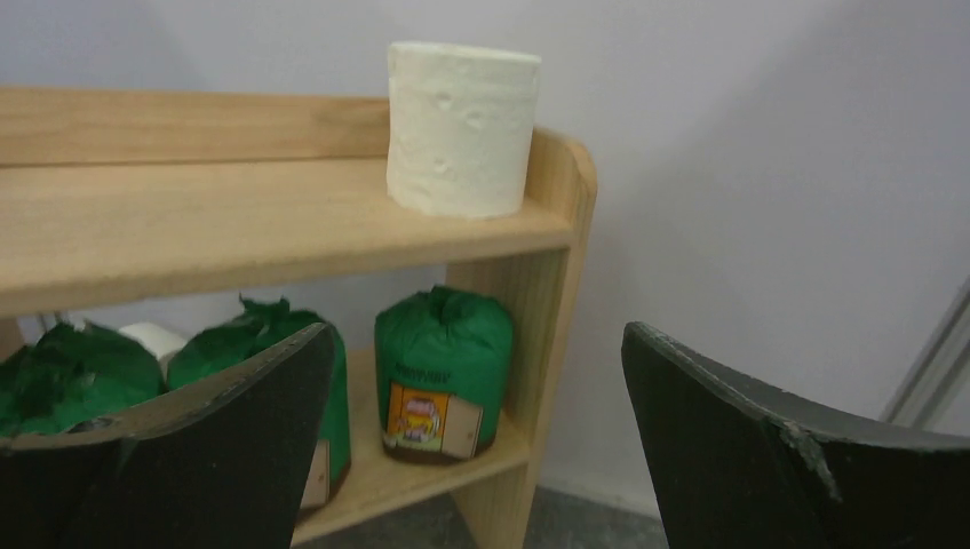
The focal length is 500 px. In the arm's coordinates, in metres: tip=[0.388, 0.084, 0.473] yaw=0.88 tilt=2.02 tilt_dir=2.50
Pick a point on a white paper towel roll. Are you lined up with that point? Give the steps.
White paper towel roll: at (462, 86)
Where the gripper would land if lowered vertically: (467, 427)
Error right in the picture ≈ -0.016 m
Error up in the picture ≈ 0.187 m
Picture right, in the arm's axes = (cos(yaw), sin(yaw)) = (cos(0.88), sin(0.88)) = (0.637, 0.771)
Picture up, in the arm's axes = (-sin(yaw), cos(yaw)) = (-0.771, 0.637)
Move = error right * picture right + error up * picture up = -0.016 * (0.637, 0.771) + 0.187 * (-0.771, 0.637) = (-0.154, 0.107) m
New position = tip + move = (0.388, 0.084) + (-0.154, 0.107) = (0.234, 0.191) m
Length of the move = sqrt((-0.154)^2 + 0.107^2) = 0.188 m
Lined up (within 0.02 m)? 0.188 >= 0.02, so no
